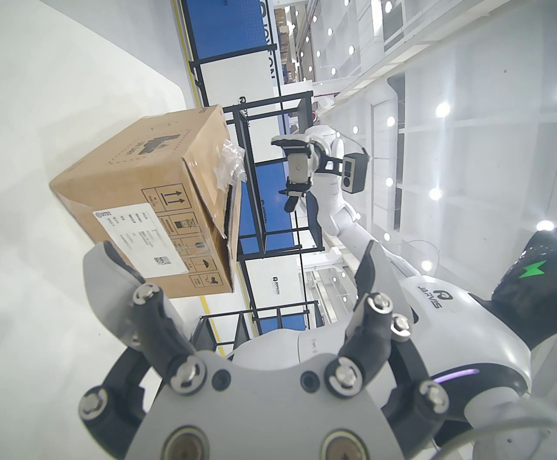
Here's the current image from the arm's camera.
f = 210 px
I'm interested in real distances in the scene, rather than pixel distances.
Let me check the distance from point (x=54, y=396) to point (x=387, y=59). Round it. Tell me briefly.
approx 536 cm
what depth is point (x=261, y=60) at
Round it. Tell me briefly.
I'd estimate 256 cm.
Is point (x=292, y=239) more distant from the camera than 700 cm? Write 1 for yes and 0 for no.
0
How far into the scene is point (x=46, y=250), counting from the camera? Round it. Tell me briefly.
Approximately 21 cm.
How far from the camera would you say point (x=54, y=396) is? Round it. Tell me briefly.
The depth is 19 cm.
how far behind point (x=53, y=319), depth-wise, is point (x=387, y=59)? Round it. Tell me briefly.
Point (x=387, y=59) sits 338 cm further back.
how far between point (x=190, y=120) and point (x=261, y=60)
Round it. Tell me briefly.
Looks like 302 cm.
